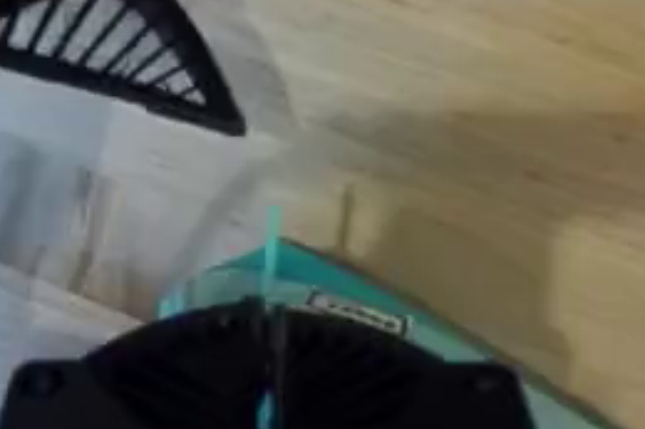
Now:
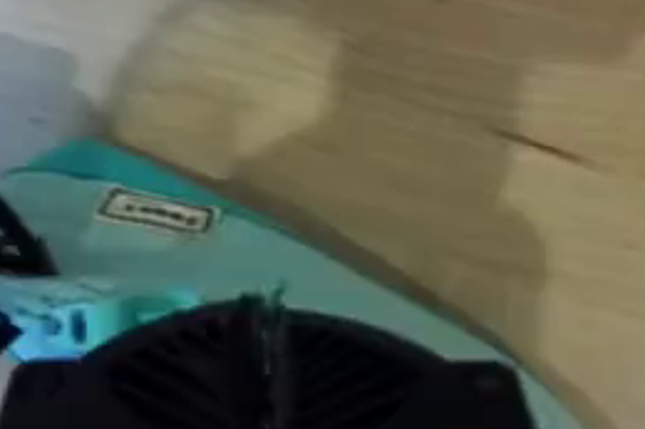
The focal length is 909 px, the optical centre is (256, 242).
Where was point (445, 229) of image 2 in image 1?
[617, 353]
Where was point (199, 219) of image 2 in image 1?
[395, 323]
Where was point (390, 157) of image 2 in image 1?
[567, 280]
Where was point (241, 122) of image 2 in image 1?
[434, 239]
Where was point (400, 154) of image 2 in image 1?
[576, 278]
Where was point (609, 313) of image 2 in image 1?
out of view
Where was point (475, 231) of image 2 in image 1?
out of view
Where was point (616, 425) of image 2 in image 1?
out of view
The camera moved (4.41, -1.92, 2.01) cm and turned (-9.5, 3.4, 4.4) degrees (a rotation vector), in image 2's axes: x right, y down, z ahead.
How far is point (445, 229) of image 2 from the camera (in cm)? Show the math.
In image 1: (617, 353)
Lens distortion: small
Corrected for the turn = (617, 353) rotated by (9.5, -3.4, -4.4) degrees = (556, 176)
Disparity in x = 556 - 445 = 111 px
Pixels from centre = 556 - 256 = 300 px
Depth = (focal length × move right - pixels from centre × move ahead) / disparity = (909 × 4.41 - 300 × 2.01) / 111 = (4008.69 - 603) / 111 = 3405.69 / 111 = 30.7 cm
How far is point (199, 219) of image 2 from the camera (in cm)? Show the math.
In image 1: (395, 323)
Lens distortion: small
Corrected for the turn = (395, 323) rotated by (9.5, -3.4, -4.4) degrees = (340, 163)
Disparity in x = 340 - 199 = 141 px
Pixels from centre = 340 - 256 = 84 px
Depth = (focal length × move right - pixels from centre × move ahead) / disparity = (909 × 4.41 - 84 × 2.01) / 141 = (4008.69 - 168.84) / 141 = 3839.85 / 141 = 27.2 cm
